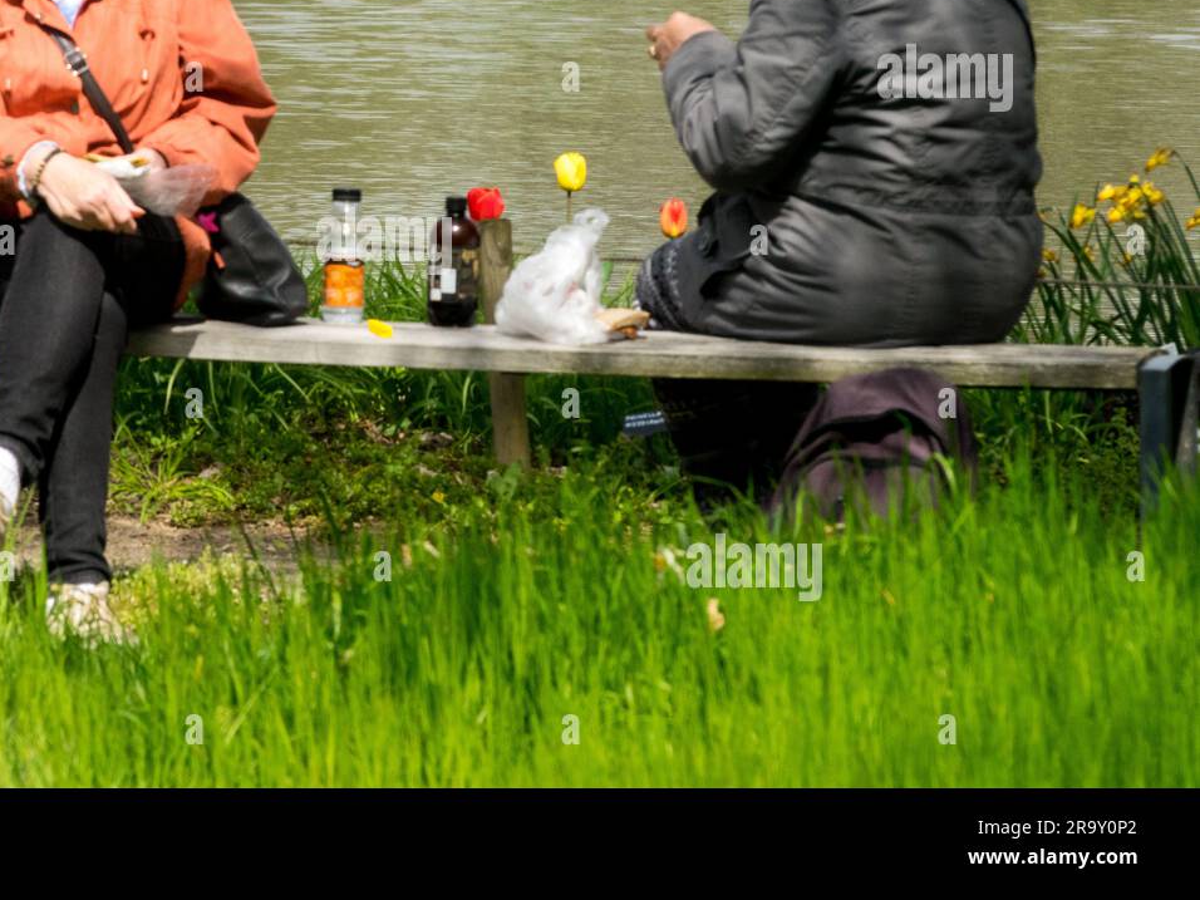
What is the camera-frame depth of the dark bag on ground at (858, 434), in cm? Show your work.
Opposite edges: (787, 452), (974, 451)
Physical span across the line of sight ≈ 32.8 cm
Apparent span = √((974 - 787)² + (452 - 451)²) = 187 px
Focal length ≈ 5350 px
Distance from the camera = focal length · physical span / apparent span = 5350 · 32.8 / 187 = 938.4 cm
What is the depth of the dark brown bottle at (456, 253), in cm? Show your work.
Opposite edges: (453, 195), (453, 327)
Physical span across the line of sight ≈ 28.1 cm
Apparent span = 327 - 195 = 132 px
Distance from the camera = focal length · physical span / apparent span = 5350 · 28.1 / 132 = 1138.9 cm
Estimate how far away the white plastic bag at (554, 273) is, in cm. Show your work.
Opposite edges: (586, 209), (586, 346)
Physical span across the line of sight ≈ 26.4 cm
Apparent span = 346 - 209 = 137 px
Distance from the camera = focal length · physical span / apparent span = 5350 · 26.4 / 137 = 1030.9 cm
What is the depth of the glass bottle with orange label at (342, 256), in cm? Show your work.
Opposite edges: (349, 188), (341, 324)
Physical span across the line of sight ≈ 28.5 cm
Apparent span = √((349 - 341)² + (324 - 188)²) = 136 px
Distance from the camera = focal length · physical span / apparent span = 5350 · 28.5 / 136 = 1121.1 cm
